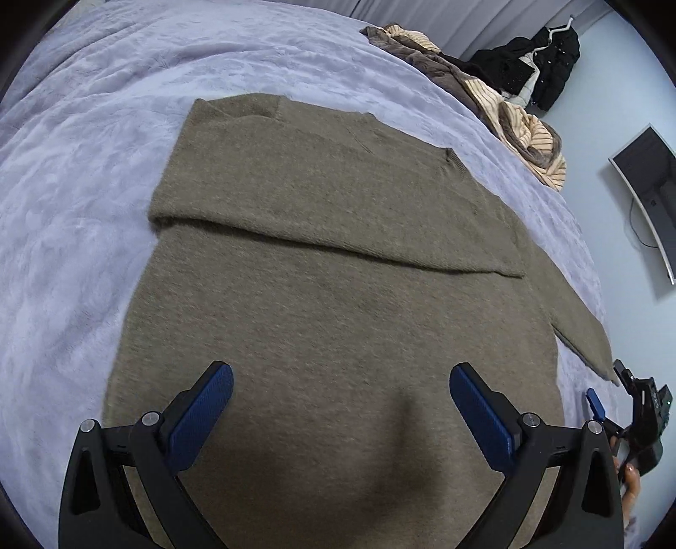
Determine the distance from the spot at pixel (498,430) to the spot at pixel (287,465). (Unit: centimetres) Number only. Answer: 10.1
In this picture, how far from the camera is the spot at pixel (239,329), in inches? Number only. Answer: 5.2
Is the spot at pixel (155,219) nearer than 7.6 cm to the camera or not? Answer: No.
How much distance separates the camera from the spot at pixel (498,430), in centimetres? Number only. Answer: 6.3
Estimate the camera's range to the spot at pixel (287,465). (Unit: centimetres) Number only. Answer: 10.9
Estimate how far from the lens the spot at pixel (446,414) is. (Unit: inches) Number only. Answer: 5.9
